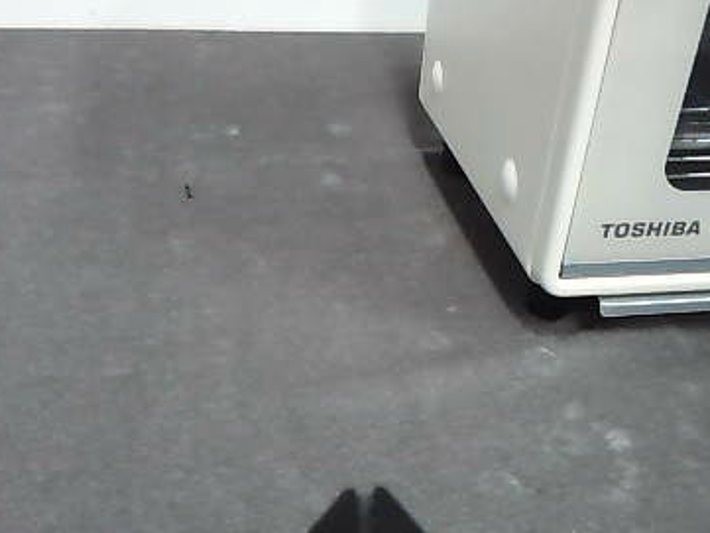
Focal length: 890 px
Depth-wise, the surface at (616,207) or the surface at (117,89): which comes first? Answer in a sentence. -> Between the surface at (616,207) and the surface at (117,89), the one more in the foreground is the surface at (616,207).
Tell me how far into the scene the surface at (665,467) sits, measured from the camera. Answer in a sentence. -> From where the picture was taken, the surface at (665,467) is about 30.7 cm away.
Of the surface at (327,276) and the surface at (594,439), which lies nearer to the camera? Answer in a sentence. -> The nearer to the camera, of the surface at (327,276) and the surface at (594,439), is the surface at (594,439).
If I'm looking through this camera, how far away is the surface at (301,349)? Answer in a sentence. -> From the lens, the surface at (301,349) is about 35.4 cm away.
Find the depth of the surface at (160,459). Answer in a sentence. -> By my estimate, the surface at (160,459) is 29.7 cm from the camera.
Judging from the image, how far is the surface at (594,439) from the surface at (616,207)? Answer in a sentence. -> The distance from the surface at (594,439) to the surface at (616,207) is 8.7 cm.
